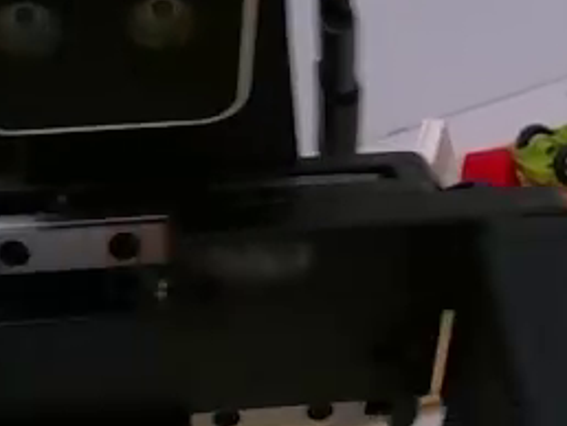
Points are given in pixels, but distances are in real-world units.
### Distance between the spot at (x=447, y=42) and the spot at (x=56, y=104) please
~68.7cm

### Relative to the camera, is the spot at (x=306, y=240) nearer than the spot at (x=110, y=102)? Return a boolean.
false

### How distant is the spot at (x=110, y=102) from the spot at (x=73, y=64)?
~0.8cm

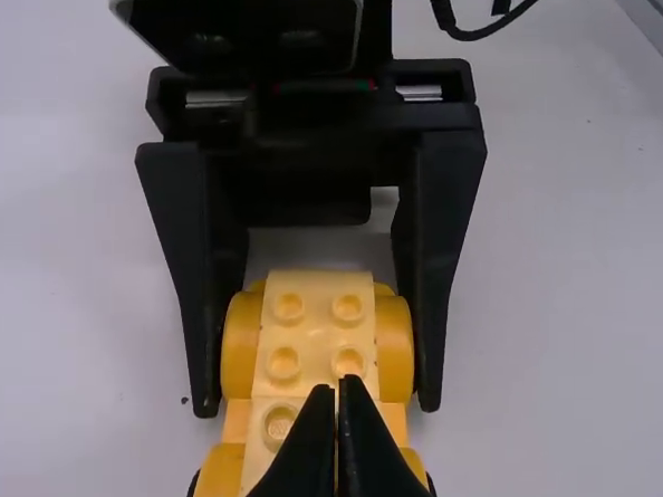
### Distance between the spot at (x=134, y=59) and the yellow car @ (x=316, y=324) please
~23.0cm

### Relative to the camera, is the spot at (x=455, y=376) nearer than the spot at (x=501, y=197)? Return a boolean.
true

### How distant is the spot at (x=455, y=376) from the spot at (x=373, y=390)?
~4.7cm

